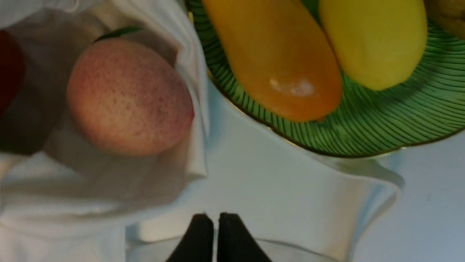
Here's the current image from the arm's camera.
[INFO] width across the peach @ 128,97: 3 in
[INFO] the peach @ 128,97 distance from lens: 8 in
